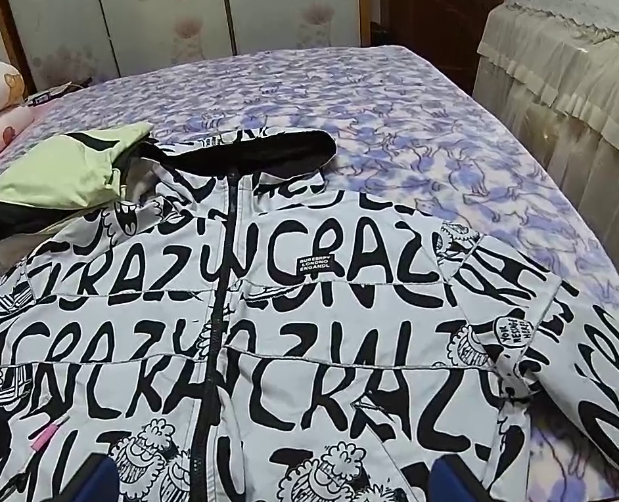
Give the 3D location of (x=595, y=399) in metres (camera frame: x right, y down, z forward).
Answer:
(0.264, 0.115, 0.278)

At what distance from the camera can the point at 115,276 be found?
0.493 metres

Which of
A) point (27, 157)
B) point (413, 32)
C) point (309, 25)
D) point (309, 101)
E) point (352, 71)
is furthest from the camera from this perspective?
point (413, 32)

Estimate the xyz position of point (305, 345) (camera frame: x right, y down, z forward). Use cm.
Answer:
(-0.4, 9.5, 39.5)

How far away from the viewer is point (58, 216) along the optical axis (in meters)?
0.525

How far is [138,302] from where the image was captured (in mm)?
459

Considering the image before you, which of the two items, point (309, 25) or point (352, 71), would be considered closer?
point (352, 71)

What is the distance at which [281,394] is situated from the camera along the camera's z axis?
354mm

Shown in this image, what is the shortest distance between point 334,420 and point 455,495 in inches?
9.42

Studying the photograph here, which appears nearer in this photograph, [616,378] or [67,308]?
[616,378]

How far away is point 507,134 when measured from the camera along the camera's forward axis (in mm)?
771

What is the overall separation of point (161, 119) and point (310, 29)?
4.774 ft

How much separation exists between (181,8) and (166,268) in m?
2.068

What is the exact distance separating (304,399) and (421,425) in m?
0.110

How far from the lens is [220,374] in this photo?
362mm

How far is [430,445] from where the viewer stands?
0.974 feet

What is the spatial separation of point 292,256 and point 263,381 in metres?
0.187

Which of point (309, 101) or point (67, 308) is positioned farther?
point (309, 101)

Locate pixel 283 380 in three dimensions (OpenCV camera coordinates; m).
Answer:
(-0.024, 0.121, 0.363)

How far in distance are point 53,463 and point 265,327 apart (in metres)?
0.260

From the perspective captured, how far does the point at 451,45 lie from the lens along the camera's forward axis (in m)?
2.532

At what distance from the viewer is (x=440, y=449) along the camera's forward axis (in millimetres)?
295

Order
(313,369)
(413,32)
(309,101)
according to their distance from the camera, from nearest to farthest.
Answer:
(313,369) → (309,101) → (413,32)
